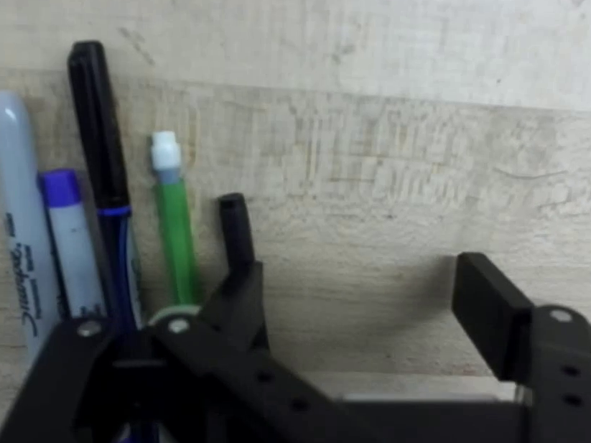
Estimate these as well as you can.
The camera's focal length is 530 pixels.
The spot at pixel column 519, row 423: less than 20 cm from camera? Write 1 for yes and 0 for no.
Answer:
1
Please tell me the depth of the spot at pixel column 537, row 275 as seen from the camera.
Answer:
The spot at pixel column 537, row 275 sits about 17.9 cm away.
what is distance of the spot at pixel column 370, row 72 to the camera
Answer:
Its depth is about 15.3 cm.
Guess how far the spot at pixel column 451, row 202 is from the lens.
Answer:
About 16.8 cm.
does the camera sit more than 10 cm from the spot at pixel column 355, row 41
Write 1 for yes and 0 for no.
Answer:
1
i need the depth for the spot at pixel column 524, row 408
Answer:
9.6 cm.
